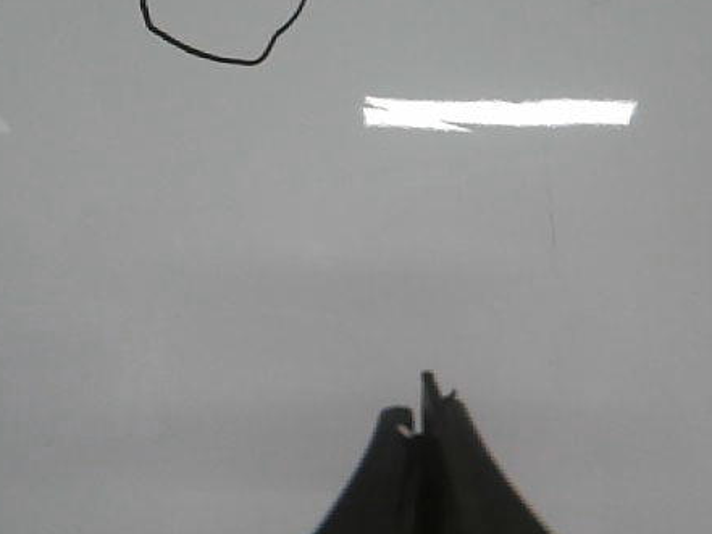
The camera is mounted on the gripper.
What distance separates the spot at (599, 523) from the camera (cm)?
~36.7cm
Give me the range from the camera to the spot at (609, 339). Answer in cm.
~35.4cm
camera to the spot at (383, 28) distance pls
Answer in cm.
~35.1cm
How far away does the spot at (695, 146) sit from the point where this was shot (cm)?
~34.2cm
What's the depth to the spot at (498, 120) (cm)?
~34.8cm
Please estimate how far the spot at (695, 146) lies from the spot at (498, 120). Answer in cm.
~8.7cm
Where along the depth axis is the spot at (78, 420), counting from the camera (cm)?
~38.5cm
